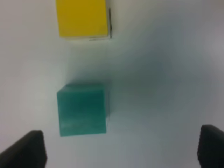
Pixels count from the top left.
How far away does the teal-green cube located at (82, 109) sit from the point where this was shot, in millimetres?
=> About 186 millimetres
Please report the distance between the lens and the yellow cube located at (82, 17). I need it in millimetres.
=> About 179 millimetres
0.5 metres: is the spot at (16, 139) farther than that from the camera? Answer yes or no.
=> No
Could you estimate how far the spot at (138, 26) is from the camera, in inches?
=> About 8.7 inches
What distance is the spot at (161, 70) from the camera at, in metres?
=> About 0.225 metres
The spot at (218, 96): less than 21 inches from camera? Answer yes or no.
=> Yes
